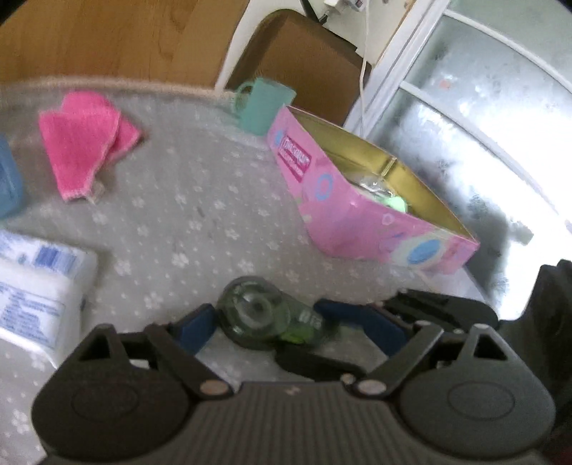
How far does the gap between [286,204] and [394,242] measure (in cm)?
12.6

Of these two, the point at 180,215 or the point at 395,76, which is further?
the point at 395,76

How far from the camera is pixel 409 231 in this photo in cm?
26.3

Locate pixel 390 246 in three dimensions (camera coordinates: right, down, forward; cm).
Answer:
(10.4, 0.3, 27.2)

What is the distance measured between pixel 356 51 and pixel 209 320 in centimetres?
63.9

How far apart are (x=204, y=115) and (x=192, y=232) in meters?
0.294

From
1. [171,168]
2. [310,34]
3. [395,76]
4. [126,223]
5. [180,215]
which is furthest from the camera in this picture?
[395,76]

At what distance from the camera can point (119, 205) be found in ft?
0.581

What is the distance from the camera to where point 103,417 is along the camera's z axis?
0.037 meters

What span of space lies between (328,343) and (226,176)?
202 millimetres

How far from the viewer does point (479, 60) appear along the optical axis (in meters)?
0.400

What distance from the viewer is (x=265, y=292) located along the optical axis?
151mm

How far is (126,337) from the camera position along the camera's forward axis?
0.257 ft

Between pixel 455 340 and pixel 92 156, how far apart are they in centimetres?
28.2

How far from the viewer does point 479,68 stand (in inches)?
16.11

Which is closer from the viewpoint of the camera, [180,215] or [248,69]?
[180,215]

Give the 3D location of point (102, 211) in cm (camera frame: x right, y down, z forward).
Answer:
(-14.6, -2.5, 16.3)

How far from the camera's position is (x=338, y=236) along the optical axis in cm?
24.3

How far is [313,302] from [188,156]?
0.697ft

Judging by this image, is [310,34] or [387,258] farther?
[310,34]

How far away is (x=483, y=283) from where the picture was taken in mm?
501

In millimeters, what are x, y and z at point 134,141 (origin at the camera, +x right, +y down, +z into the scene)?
(-174, -113, 239)

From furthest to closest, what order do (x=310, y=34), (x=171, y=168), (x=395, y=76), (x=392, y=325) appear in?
(x=395, y=76), (x=310, y=34), (x=171, y=168), (x=392, y=325)
